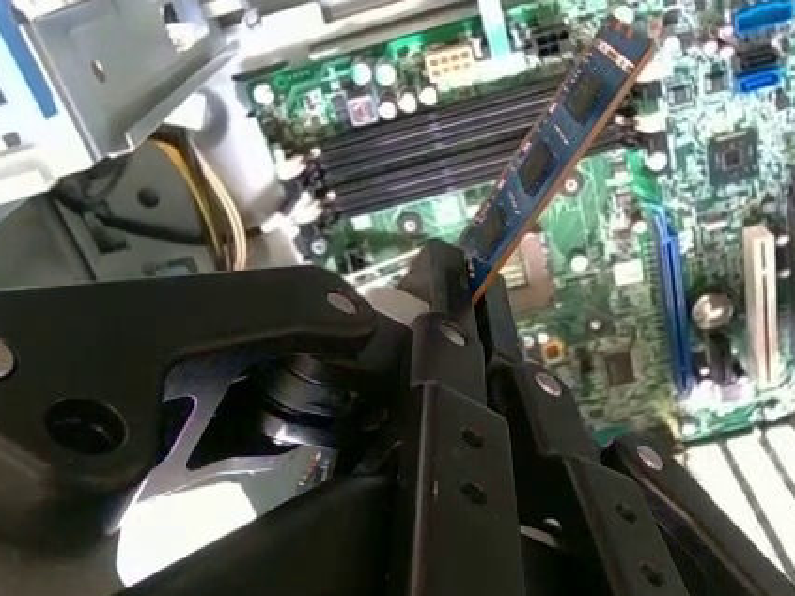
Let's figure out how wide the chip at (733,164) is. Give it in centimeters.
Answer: 2.2 centimeters
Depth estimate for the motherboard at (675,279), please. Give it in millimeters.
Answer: 349 millimeters
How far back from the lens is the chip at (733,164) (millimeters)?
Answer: 329 millimeters
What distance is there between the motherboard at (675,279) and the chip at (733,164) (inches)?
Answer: 2.3 inches
